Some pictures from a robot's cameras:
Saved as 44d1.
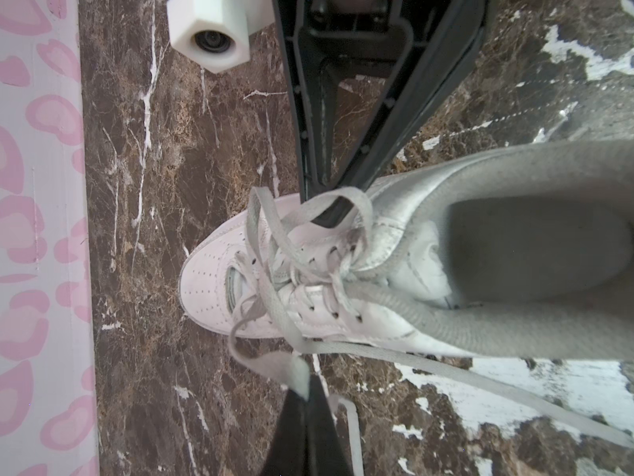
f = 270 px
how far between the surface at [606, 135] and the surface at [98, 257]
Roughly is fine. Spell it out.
nineteen inches
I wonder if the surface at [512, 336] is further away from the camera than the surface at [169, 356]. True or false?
false
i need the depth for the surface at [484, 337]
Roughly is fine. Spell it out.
four inches
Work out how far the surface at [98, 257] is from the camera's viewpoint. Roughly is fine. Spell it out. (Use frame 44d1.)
thirteen inches
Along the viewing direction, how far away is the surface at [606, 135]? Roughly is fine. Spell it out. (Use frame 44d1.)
six inches
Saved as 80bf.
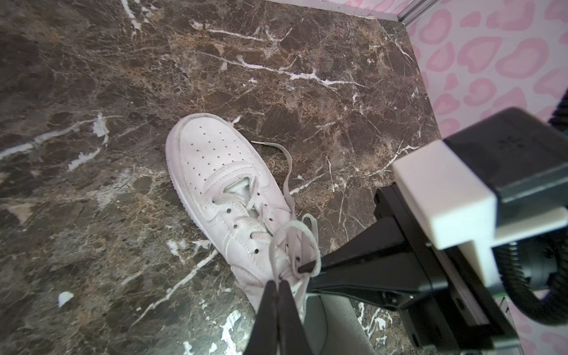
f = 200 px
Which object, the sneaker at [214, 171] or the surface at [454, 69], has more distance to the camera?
the surface at [454, 69]
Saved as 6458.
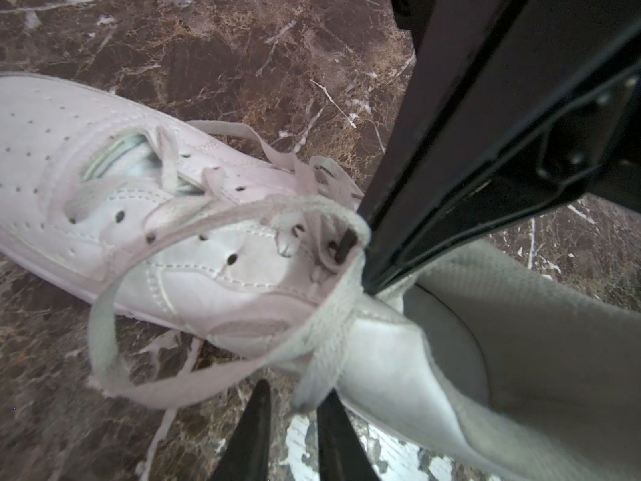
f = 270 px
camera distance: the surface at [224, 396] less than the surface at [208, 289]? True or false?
false
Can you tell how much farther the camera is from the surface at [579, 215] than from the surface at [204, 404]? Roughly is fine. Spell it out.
eight inches
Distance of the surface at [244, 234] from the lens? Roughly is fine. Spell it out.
three inches
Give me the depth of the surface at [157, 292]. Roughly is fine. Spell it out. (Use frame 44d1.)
eleven inches
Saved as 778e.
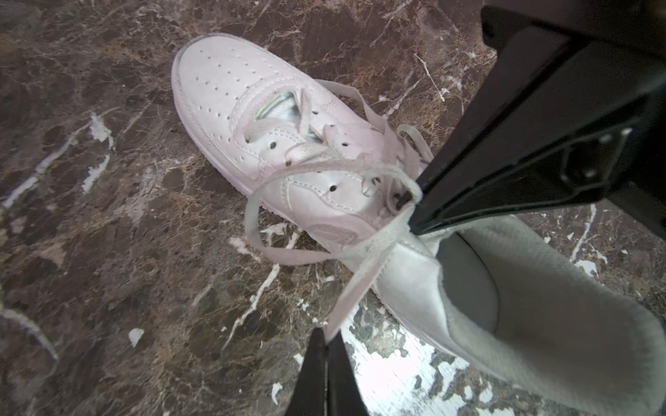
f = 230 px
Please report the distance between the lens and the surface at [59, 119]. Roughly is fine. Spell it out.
seven inches
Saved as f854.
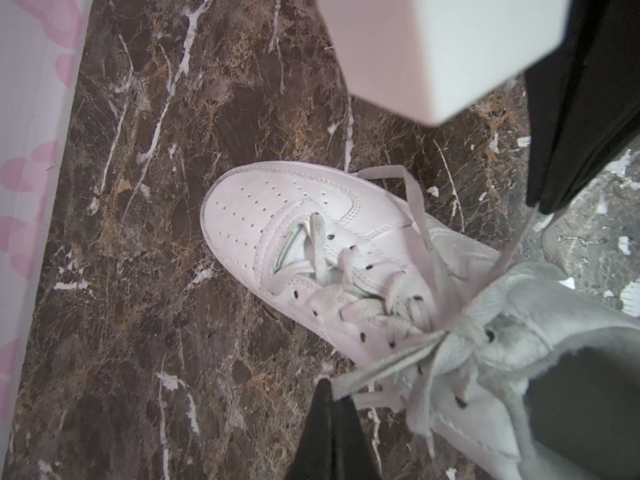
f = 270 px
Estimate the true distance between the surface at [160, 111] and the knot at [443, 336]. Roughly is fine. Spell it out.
eleven inches
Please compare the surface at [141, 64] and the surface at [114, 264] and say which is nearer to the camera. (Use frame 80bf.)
the surface at [114, 264]
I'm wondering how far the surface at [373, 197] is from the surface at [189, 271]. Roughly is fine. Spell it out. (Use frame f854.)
seven inches
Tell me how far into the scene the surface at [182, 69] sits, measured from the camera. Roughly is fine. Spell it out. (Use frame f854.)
ten inches
